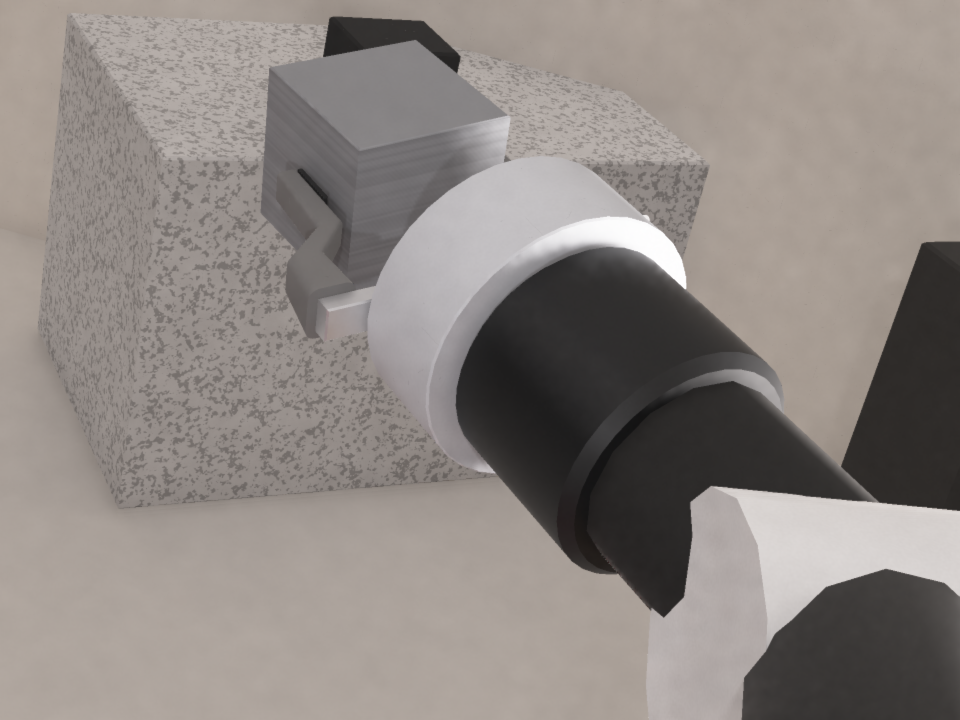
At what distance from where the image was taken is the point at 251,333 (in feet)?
7.982

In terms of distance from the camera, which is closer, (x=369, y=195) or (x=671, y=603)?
(x=671, y=603)

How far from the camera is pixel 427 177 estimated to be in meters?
0.501

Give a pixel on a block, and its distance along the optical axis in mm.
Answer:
(375,143), 483 mm

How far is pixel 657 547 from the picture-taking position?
392 millimetres

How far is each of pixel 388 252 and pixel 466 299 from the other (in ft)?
0.276

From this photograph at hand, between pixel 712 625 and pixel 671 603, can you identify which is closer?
pixel 712 625

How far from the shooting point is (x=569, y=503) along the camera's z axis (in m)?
0.410

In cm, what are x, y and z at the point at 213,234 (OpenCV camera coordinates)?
(-35.7, -16.8, 232.4)

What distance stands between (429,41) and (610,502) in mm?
2070

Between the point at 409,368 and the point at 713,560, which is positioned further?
the point at 409,368

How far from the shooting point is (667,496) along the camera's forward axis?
1.287 ft

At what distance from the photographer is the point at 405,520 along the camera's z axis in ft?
8.602

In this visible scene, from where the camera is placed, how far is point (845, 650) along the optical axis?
29.8cm

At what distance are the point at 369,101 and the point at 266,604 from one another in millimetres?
1937

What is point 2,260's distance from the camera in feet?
10.066

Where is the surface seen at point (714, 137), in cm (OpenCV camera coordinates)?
(38.2, -36.3, 283.0)

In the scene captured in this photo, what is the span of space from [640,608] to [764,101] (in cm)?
84.5
